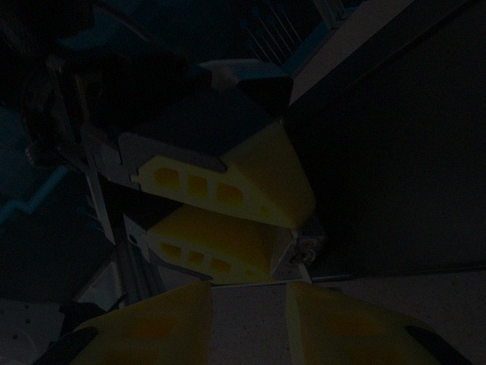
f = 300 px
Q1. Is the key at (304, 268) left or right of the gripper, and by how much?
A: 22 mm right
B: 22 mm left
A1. A: 22 mm right

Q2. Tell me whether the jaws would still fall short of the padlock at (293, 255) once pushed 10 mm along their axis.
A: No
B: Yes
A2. B: Yes

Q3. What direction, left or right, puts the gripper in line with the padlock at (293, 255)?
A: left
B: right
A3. B: right

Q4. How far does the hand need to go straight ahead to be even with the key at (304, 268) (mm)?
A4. 22 mm

